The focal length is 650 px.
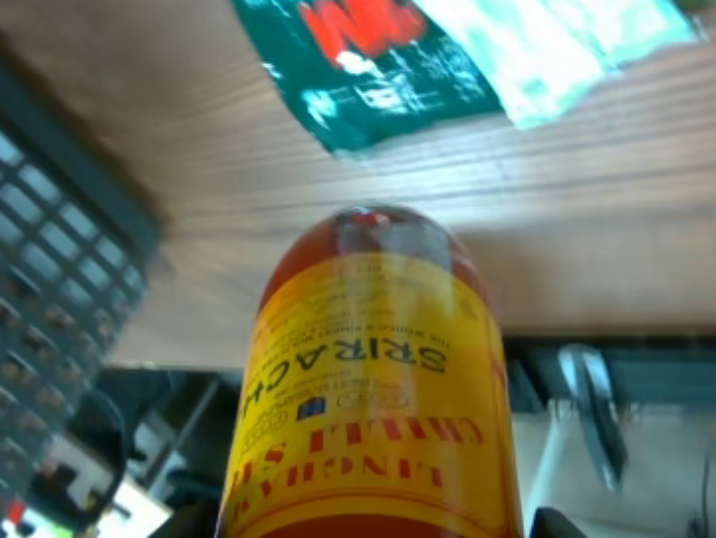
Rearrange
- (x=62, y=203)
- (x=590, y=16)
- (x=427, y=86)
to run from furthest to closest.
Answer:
(x=62, y=203) → (x=427, y=86) → (x=590, y=16)

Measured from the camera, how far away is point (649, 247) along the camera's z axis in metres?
0.343

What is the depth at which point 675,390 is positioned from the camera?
388mm

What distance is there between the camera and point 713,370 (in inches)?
14.26

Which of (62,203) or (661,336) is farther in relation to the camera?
(62,203)

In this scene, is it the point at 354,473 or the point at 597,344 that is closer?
the point at 354,473

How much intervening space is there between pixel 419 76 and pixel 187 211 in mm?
260

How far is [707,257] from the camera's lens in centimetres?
33.1

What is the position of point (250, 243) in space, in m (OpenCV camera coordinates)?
(-0.083, -0.019, 0.503)

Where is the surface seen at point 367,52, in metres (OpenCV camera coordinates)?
(0.005, -0.102, 0.309)

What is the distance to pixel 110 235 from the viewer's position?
50.1 cm

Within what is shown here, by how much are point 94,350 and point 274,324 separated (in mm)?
408

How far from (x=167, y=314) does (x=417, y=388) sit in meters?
0.613

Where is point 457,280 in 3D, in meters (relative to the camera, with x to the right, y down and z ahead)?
(0.017, 0.002, 0.113)

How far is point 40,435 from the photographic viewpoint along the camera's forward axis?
434mm

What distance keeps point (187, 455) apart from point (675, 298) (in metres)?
2.354

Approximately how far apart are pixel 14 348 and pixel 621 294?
389 millimetres

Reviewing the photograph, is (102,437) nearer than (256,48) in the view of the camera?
No

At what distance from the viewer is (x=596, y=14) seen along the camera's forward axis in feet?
0.788

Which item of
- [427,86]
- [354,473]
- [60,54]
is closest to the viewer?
[354,473]

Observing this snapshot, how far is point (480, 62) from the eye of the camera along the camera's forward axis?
25.3 cm

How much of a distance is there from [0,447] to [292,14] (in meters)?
0.325

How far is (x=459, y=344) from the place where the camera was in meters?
0.101
